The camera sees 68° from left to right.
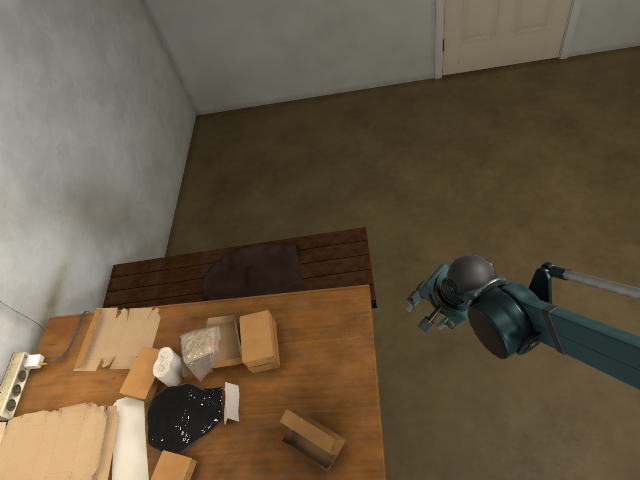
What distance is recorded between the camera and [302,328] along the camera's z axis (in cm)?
155.9

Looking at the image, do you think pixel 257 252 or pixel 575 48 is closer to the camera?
pixel 257 252

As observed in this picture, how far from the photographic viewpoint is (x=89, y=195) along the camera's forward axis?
2.176 metres

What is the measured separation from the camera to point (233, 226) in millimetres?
2890

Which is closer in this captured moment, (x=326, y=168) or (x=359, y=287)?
(x=359, y=287)

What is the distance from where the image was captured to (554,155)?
2772 millimetres

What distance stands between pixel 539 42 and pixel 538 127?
0.691 metres

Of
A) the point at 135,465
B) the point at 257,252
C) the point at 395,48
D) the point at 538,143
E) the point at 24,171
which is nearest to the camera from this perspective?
the point at 135,465

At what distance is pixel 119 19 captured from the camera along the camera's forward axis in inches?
103.71

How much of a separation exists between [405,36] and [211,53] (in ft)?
4.283

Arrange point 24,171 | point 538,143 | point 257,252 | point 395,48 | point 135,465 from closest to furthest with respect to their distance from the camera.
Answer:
1. point 135,465
2. point 24,171
3. point 257,252
4. point 538,143
5. point 395,48

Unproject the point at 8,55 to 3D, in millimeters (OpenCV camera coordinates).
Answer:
(-1169, -692, 1779)

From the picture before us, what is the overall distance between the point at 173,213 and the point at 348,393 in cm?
202.0

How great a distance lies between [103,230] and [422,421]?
1.699 metres

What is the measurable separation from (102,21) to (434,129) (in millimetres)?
2014

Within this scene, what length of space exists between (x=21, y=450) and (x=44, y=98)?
1.341 metres

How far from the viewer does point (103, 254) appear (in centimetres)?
223.1

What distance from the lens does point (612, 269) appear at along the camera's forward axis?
7.515 feet

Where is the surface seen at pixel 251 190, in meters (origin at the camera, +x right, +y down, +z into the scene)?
(-0.440, -0.318, 3.045)

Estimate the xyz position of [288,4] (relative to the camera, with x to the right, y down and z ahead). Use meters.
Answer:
(-0.196, -1.467, 2.953)

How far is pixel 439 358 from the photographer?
2.184 meters

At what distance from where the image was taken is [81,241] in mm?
2080

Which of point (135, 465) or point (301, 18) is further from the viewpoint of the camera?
point (301, 18)
